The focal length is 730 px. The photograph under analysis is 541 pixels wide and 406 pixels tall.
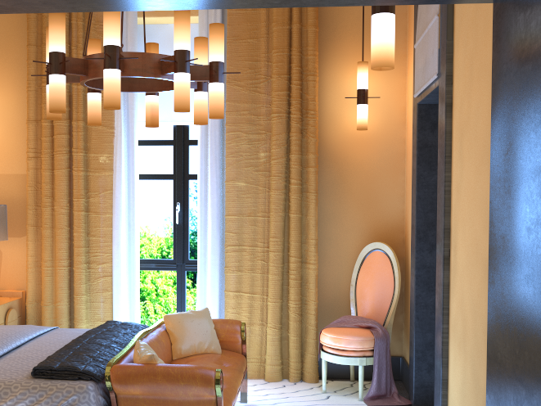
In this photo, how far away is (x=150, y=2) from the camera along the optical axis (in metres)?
2.29

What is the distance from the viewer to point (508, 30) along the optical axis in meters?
2.14

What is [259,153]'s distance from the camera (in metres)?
5.90

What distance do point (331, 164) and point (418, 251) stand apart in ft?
3.91

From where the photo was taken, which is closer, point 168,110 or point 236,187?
point 236,187

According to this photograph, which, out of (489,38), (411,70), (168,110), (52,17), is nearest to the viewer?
(489,38)

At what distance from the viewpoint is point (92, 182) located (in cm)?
596

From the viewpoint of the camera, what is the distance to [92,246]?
19.6ft

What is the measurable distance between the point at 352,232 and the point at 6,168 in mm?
3002

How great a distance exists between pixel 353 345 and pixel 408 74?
2.22m

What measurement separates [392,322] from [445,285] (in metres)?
1.60

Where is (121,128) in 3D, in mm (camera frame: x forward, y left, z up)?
(5942, 1227, 610)

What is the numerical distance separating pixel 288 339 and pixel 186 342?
1.21m

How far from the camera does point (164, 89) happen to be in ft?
14.5

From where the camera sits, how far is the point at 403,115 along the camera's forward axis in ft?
19.6

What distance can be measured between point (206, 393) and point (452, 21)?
2423 millimetres

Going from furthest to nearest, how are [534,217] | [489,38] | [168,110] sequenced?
1. [168,110]
2. [489,38]
3. [534,217]

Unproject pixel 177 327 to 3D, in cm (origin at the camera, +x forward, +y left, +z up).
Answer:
(497, 65, -86)

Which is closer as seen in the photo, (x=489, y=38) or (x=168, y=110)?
(x=489, y=38)

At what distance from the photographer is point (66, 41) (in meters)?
5.92

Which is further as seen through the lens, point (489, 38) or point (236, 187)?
point (236, 187)

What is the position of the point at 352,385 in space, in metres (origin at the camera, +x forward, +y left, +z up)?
(5.75, -0.65, -1.45)

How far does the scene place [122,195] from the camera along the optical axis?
5.95m
